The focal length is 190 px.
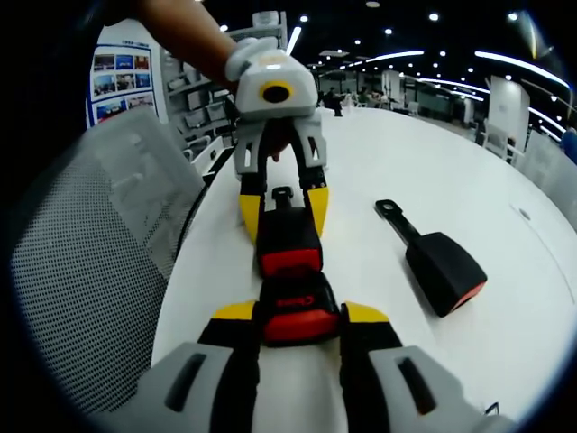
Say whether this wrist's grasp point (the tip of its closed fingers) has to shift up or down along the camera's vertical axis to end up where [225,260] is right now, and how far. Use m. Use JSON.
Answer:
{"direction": "up", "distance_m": 0.026}

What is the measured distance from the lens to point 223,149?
0.836m

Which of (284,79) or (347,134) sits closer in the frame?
(284,79)

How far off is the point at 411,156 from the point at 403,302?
38.3 centimetres

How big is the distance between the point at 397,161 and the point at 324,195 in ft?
0.870

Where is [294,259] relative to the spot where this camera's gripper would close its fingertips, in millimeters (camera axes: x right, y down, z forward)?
(-4, -36, 10)

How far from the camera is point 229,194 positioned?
27.3cm

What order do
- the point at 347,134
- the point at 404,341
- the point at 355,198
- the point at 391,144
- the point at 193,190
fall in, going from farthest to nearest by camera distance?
the point at 347,134 > the point at 391,144 > the point at 193,190 > the point at 355,198 > the point at 404,341

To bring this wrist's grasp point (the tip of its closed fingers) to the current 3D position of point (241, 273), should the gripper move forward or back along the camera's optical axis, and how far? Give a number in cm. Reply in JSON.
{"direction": "forward", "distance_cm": 3.2}

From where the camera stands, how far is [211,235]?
201 millimetres

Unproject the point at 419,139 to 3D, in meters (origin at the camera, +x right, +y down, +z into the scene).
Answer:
(0.442, -0.295, 0.524)

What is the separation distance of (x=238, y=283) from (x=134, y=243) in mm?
195

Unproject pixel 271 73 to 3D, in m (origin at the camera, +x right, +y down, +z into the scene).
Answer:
(-0.018, -0.118, 0.117)

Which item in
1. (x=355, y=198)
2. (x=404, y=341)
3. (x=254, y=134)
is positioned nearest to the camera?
(x=404, y=341)

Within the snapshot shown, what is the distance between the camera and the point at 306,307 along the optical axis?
0.104 meters

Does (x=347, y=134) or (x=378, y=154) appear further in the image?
(x=347, y=134)

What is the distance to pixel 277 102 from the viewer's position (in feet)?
0.470

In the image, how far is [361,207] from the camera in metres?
0.223

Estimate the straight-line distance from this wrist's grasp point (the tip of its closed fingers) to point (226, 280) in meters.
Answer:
0.069

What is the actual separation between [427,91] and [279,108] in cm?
658.1

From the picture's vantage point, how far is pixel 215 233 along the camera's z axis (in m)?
0.204

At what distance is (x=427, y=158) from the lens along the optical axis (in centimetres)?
37.0

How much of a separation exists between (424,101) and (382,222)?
6.483 meters

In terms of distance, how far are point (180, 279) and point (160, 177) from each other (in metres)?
0.179

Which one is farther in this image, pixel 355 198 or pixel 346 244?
pixel 355 198

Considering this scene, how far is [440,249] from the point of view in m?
0.124

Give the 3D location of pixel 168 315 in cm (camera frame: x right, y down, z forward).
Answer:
(-10.8, 7.9, 12.2)
